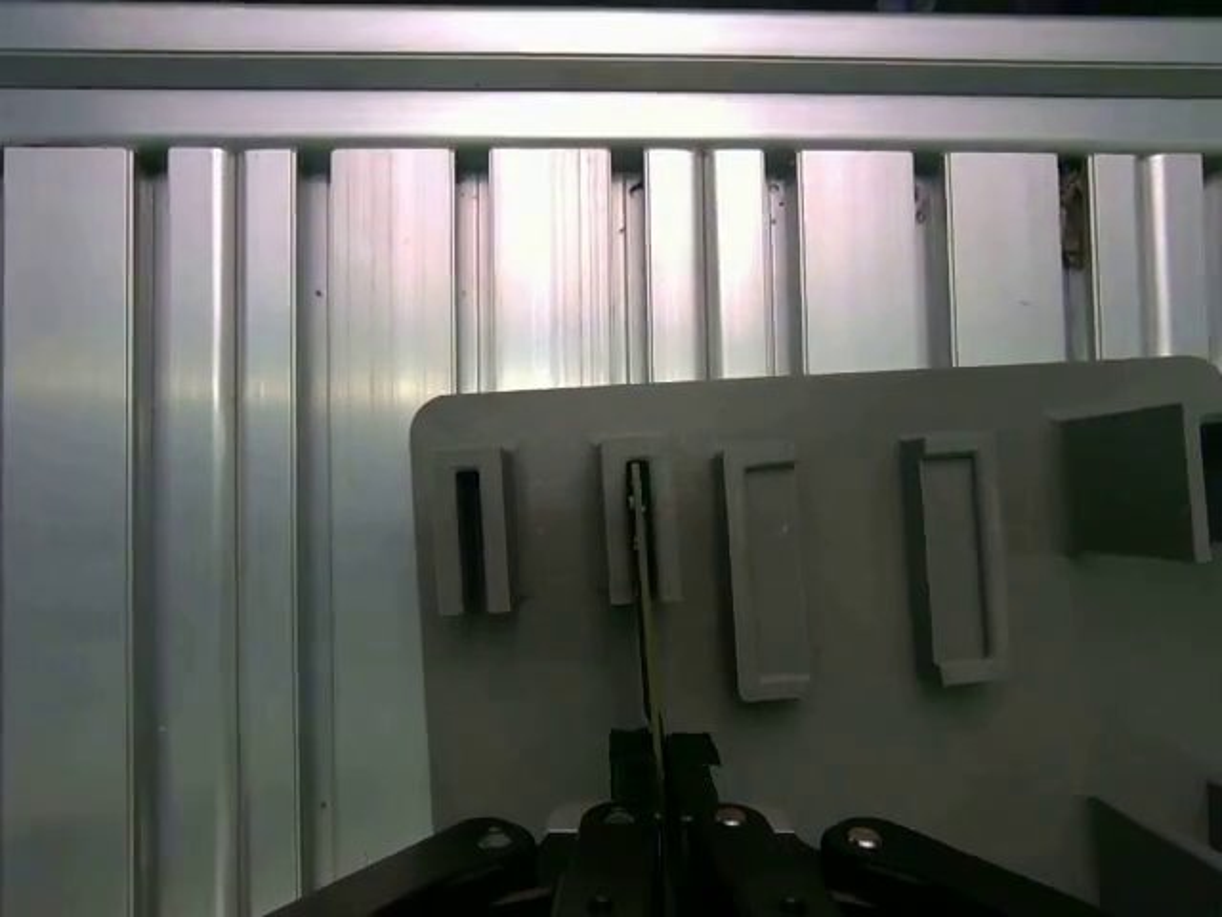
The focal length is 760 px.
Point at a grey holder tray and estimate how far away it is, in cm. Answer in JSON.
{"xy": [940, 616], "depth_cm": 17.8}
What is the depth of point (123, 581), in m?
0.18
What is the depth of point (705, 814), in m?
0.12
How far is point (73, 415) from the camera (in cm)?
18.6
